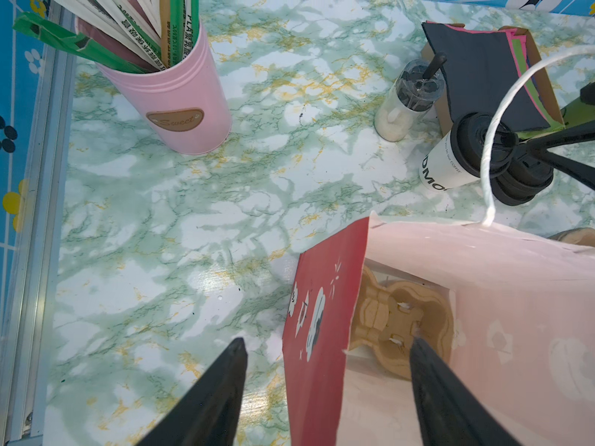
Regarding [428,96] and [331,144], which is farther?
[331,144]

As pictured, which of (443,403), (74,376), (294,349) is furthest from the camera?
(74,376)

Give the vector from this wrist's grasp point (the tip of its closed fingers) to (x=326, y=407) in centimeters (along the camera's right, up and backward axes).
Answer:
(0.2, -2.7, -1.1)

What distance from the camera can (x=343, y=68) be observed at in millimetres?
427

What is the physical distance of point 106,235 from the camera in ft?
1.168

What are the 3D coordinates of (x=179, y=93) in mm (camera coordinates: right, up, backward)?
(-117, 123, -259)

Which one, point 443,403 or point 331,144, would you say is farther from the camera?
point 331,144

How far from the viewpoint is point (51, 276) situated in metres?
0.345

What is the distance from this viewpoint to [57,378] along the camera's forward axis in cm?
32.8

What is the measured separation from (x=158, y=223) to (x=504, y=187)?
545 mm

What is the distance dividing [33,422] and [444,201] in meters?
0.586

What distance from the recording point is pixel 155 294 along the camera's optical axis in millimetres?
348

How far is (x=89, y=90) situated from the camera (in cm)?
38.6

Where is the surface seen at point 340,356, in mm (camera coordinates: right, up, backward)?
(19, -52, -107)

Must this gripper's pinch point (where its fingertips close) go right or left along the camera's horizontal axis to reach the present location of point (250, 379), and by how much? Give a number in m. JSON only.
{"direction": "left", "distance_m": 0.068}

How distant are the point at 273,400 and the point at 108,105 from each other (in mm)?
443

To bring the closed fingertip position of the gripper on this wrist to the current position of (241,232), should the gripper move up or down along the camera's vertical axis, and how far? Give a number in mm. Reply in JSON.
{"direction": "up", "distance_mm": 35}

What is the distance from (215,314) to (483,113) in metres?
0.429

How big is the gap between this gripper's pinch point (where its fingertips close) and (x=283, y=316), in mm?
269

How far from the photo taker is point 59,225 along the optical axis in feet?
1.163

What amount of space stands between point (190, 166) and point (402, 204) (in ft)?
1.085

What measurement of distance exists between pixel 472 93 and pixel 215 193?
42.7 cm

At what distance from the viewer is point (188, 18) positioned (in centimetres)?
23.9

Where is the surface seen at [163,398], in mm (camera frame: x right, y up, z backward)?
(-155, -193, -330)

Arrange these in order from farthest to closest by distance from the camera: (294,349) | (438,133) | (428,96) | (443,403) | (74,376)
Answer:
1. (438,133)
2. (74,376)
3. (428,96)
4. (294,349)
5. (443,403)

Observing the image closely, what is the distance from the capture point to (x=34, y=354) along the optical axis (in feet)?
1.085

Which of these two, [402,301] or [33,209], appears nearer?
[402,301]
